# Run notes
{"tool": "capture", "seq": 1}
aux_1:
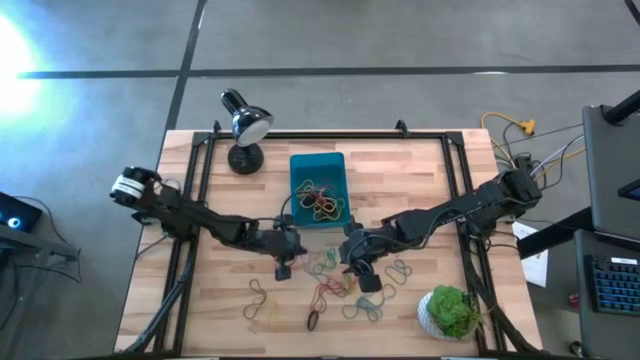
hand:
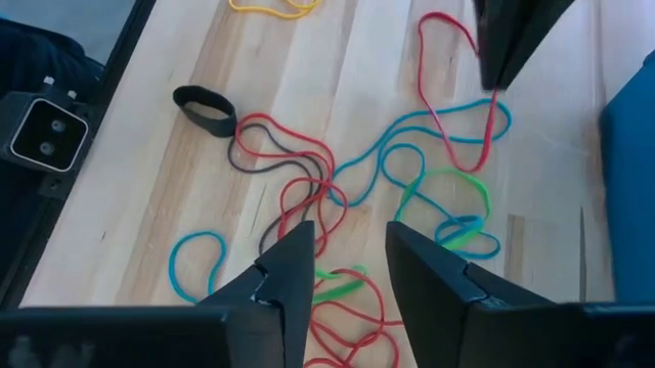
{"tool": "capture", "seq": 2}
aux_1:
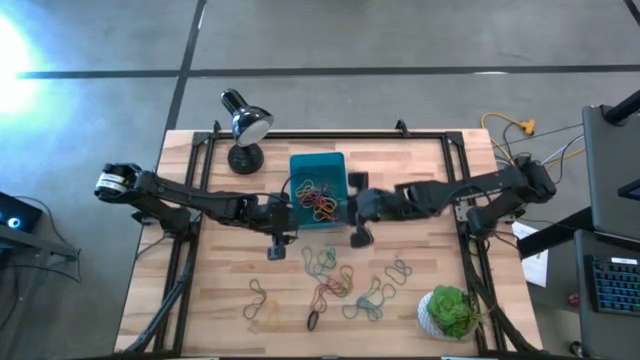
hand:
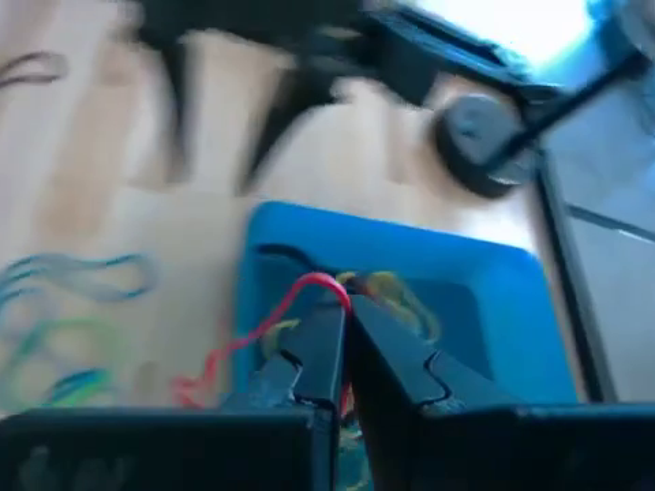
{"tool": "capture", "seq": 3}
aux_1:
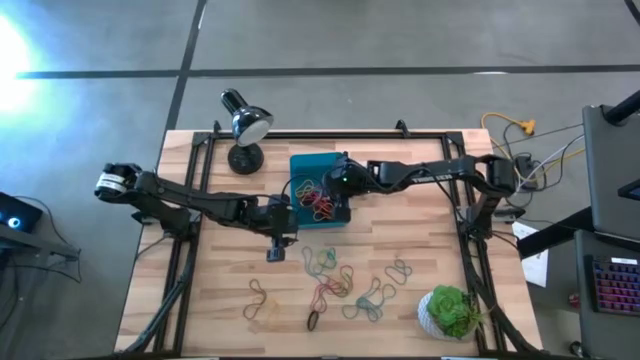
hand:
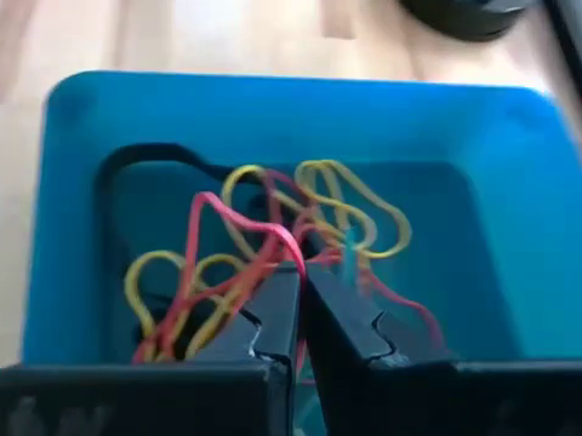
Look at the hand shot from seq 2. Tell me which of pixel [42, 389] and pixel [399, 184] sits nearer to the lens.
pixel [42, 389]
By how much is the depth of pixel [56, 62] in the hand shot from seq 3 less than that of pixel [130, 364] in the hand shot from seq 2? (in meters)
0.042
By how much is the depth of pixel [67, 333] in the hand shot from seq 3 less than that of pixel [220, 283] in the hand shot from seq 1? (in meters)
0.064
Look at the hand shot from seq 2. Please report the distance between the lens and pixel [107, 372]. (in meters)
0.269
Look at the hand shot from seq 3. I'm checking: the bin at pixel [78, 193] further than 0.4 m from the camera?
no
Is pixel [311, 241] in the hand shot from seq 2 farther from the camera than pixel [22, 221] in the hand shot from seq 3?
yes
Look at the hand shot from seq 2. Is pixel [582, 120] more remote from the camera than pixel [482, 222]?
yes
